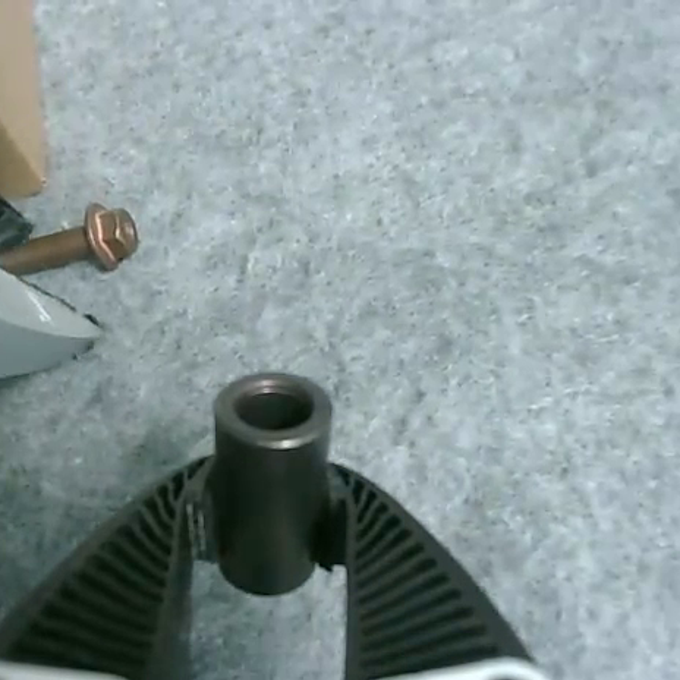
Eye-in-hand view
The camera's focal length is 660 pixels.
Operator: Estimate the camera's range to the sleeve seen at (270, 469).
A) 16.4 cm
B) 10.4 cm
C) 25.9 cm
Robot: B)
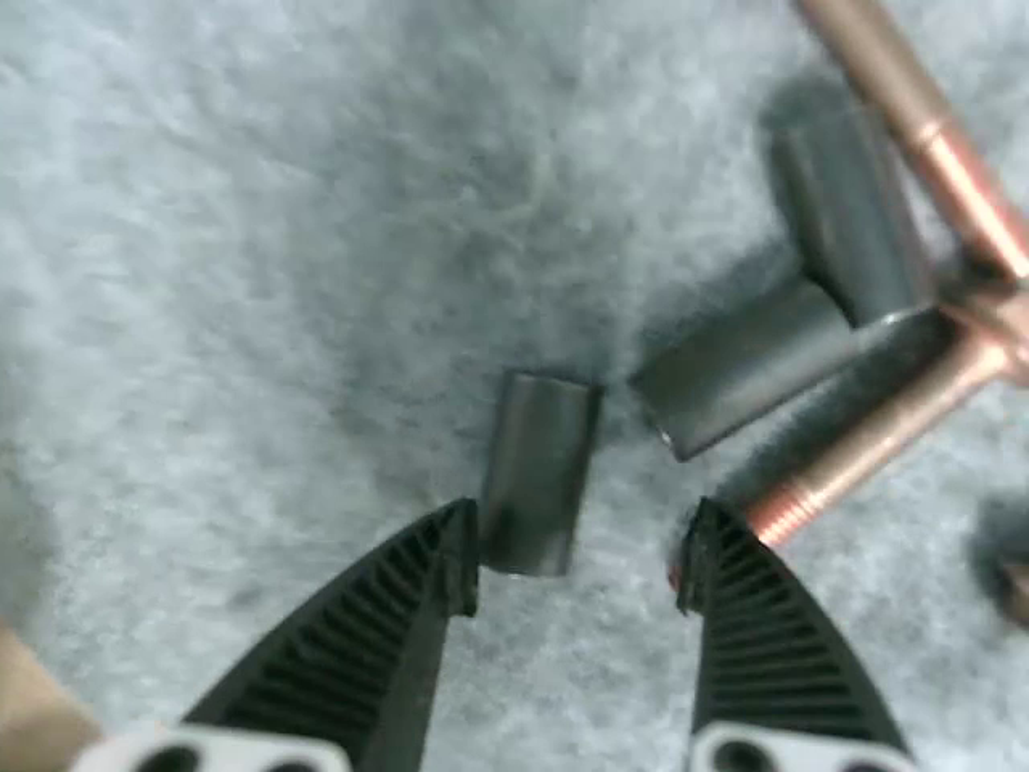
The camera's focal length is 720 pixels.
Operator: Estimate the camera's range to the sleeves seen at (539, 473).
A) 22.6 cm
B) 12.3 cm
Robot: B)
